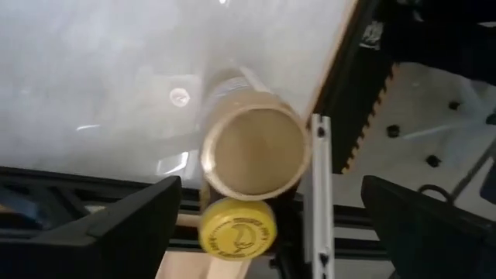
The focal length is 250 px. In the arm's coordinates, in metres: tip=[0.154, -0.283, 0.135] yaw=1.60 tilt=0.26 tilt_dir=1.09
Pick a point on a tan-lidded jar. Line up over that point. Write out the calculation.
Tan-lidded jar: at (252, 151)
Where the gripper would land: (258, 157)
Offset right in the picture ≈ -0.003 m
Offset up in the picture ≈ 0.003 m
Picture right, in the arm's axes = (cos(yaw), sin(yaw)) = (cos(1.60), sin(1.60)) = (-0.029, 1.000)
Picture up, in the arm's axes = (-sin(yaw), cos(yaw)) = (-1.000, -0.029)
Move = offset right · picture right + offset up · picture up = -0.003 · (-0.029, 1.000) + 0.003 · (-1.000, -0.029) = (-0.003, -0.003) m
New position = tip + move = (0.154, -0.283) + (-0.003, -0.003) = (0.151, -0.286) m
Distance to move = √((-0.003)² + (-0.003)²) = 0.004 m
Lined up already (within 0.02 m)? 0.004 < 0.02, so yes
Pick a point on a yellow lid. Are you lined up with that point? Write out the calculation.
Yellow lid: at (238, 228)
Where the gripper would land: (258, 157)
Offset right in the picture ≈ -0.011 m
Offset up in the picture ≈ -0.050 m
Picture right, in the arm's axes = (cos(yaw), sin(yaw)) = (cos(1.60), sin(1.60)) = (-0.029, 1.000)
Picture up, in the arm's axes = (-sin(yaw), cos(yaw)) = (-1.000, -0.029)
Move = offset right · picture right + offset up · picture up = -0.011 · (-0.029, 1.000) + (-0.050) · (-1.000, -0.029) = (0.050, -0.010) m
New position = tip + move = (0.154, -0.283) + (0.050, -0.010) = (0.204, -0.293) m
Distance to move = √(0.050² + (-0.010)²) = 0.051 m
Lined up (within 0.02 m)? 0.051 ≥ 0.02, so no
